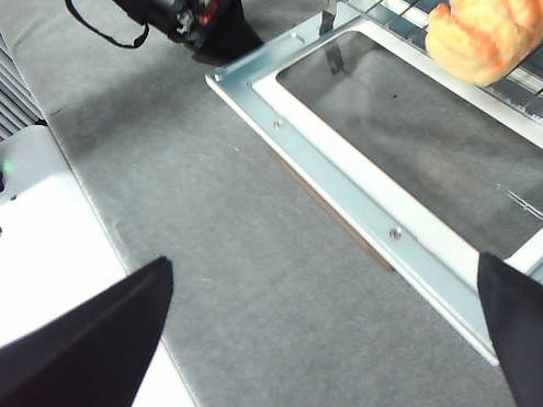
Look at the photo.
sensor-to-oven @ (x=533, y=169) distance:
0.360 m.
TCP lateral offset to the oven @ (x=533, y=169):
0.151 m right.
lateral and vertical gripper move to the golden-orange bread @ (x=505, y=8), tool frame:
0.105 m right; 0.046 m up.
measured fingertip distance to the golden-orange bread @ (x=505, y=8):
0.228 m.
